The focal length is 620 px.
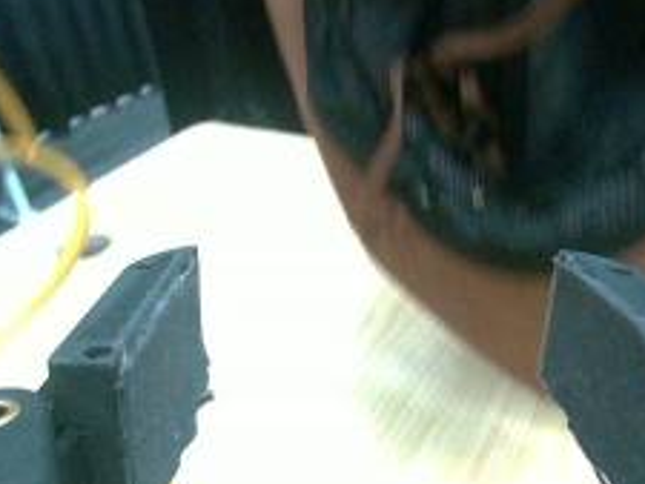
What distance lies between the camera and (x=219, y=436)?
33.8 centimetres

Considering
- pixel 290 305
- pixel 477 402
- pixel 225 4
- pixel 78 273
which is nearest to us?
pixel 477 402

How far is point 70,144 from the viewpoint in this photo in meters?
2.36

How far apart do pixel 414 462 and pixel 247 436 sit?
0.300ft

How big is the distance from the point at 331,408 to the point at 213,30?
135.6cm

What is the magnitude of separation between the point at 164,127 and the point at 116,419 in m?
2.44

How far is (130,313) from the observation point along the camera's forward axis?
0.08 m

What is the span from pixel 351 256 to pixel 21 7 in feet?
7.21

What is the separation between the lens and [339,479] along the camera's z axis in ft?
1.01

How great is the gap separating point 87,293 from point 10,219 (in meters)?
1.58

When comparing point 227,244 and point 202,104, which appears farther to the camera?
point 202,104

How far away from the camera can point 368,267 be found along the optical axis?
45.9 cm

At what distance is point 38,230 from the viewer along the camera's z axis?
55.3 cm

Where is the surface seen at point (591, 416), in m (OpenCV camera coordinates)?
(0.039, 0.026, 0.090)

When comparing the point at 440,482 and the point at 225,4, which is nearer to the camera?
the point at 440,482

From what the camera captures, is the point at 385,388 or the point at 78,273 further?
the point at 78,273

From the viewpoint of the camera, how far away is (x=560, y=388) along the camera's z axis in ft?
0.32

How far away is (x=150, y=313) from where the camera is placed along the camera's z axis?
8.3 cm

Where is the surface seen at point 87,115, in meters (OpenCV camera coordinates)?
(-0.941, -0.502, 2.509)

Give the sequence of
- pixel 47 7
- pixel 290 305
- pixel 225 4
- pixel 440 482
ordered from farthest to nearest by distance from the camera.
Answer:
pixel 47 7 → pixel 225 4 → pixel 290 305 → pixel 440 482

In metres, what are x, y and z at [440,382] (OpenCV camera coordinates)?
(0.068, 0.081, 0.357)

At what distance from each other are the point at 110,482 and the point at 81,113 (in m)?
2.64

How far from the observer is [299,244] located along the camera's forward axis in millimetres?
494
